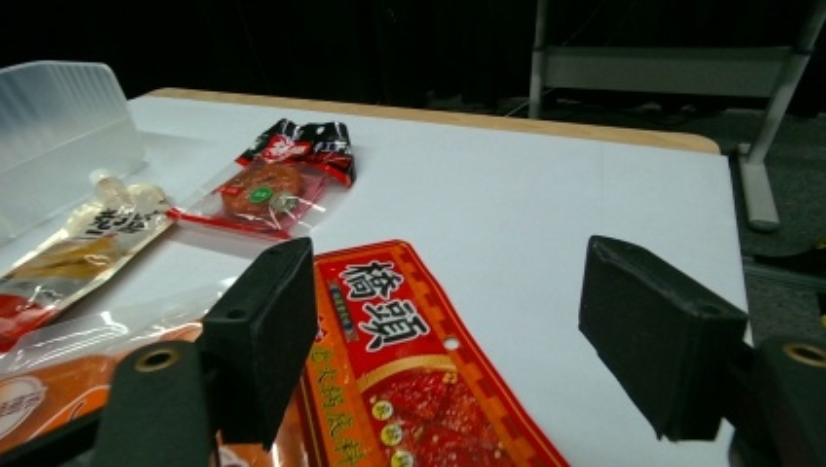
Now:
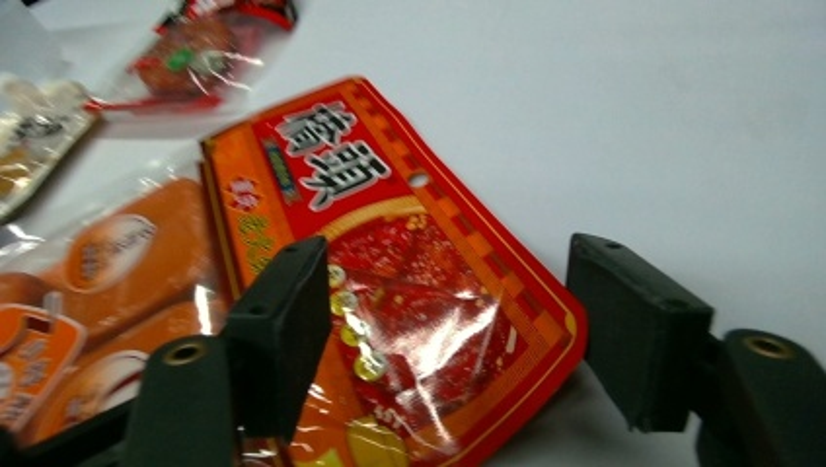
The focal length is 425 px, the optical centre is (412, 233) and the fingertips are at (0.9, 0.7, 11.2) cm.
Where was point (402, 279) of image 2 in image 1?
[438, 422]
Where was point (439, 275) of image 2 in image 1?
[466, 424]
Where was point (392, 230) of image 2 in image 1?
[431, 380]
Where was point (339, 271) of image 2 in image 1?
[389, 407]
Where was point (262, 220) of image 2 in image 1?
[327, 352]
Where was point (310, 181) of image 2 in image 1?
[366, 326]
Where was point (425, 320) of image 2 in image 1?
[455, 460]
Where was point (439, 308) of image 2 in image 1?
[466, 452]
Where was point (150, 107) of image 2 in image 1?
[224, 226]
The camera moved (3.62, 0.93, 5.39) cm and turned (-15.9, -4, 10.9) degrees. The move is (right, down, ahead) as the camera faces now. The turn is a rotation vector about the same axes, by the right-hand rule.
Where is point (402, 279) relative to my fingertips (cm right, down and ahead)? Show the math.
Same point in image 1: (438, 422)
Lens distortion: small
Without the rotation = (438, 422) rotated by (15.9, 4, -10.9) degrees = (487, 285)
Parallax in x = 487 − 402 = 85 px
Pixels from centre = 487 − 412 = 75 px
Depth = (focal length × move right − pixels from centre × move ahead) / parallax = (425 × 3.62 − 75 × 5.39) / 85 = (1538.5 − 404.25) / 85 = 1134.25 / 85 = 13.3 cm
Right of the camera = (x − centre x) × depth / focal length = (402 − 412) × 13.3 / 425 = -0.3 cm
Down from the camera = (y − centre y) × depth / focal length = (279 − 233) × 13.3 / 425 = 1.4 cm
From the fingertips = (right, down, depth) − fingertips = (-0.3, 1.4, 13.3) − (0.9, 0.7, 11.2) = (-1.2, 0.7, 2.1) cm
If I closed now, would that point be between the fingertips? no
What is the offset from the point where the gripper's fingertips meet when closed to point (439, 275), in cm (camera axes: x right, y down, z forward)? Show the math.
Same point in image 1: (466, 424)
Lens distortion: small
Without the rotation = (466, 424) rotated by (15.9, 4, -10.9) degrees = (514, 282)
Parallax in x = 514 − 439 = 75 px
Pixels from centre = 514 − 412 = 102 px
Depth = (focal length × move right − pixels from centre × move ahead) / parallax = (425 × 3.62 − 102 × 5.39) / 75 = (1538.5 − 549.78) / 75 = 988.72 / 75 = 13.2 cm
Right of the camera = (x − centre x) × depth / focal length = (439 − 412) × 13.2 / 425 = 0.8 cm
Down from the camera = (y − centre y) × depth / focal length = (275 − 233) × 13.2 / 425 = 1.3 cm
From the fingertips = (right, down, depth) − fingertips = (0.8, 1.3, 13.2) − (0.9, 0.7, 11.2) = (-0.1, 0.6, 2.0) cm
If I closed now, would that point be between the fingertips? no
